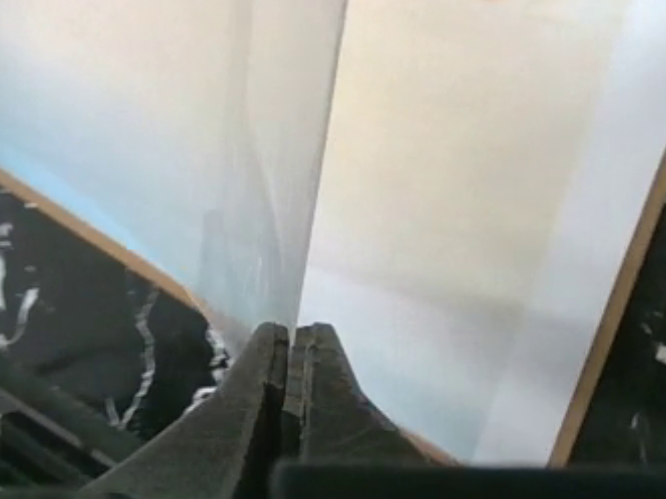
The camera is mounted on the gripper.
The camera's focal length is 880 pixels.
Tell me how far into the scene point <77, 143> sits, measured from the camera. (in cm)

30.0

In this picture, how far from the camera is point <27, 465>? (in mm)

365

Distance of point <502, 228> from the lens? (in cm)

20.3

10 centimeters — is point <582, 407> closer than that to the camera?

No

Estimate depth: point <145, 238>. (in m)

0.286

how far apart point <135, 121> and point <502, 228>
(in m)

0.132

